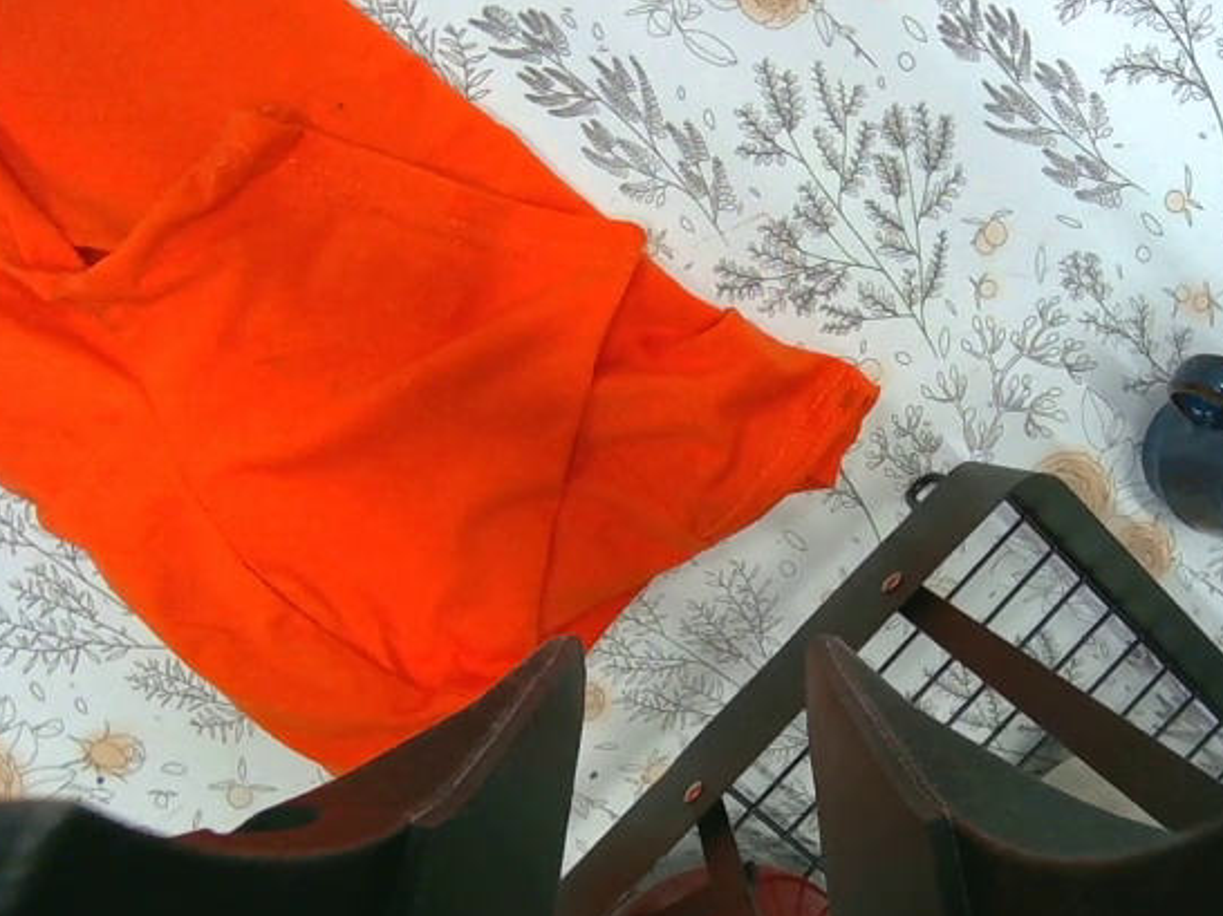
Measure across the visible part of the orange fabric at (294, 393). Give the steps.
Physical size ≈ 20.4 cm
Endpoints: (137, 610), (491, 122)
Apparent size = sqrt((491 - 137)^2 + (610 - 122)^2) = 603 px
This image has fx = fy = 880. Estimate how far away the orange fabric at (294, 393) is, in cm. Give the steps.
Distance from the camera = focal length * physical size / apparent size = 880 * 20.4 / 603 = 29.8 cm
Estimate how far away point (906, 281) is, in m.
0.328
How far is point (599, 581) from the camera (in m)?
0.325
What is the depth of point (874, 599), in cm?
29.0
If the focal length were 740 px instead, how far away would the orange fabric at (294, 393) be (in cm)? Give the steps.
Distance from the camera = focal length * physical size / apparent size = 740 * 20.4 / 603 = 25.0 cm
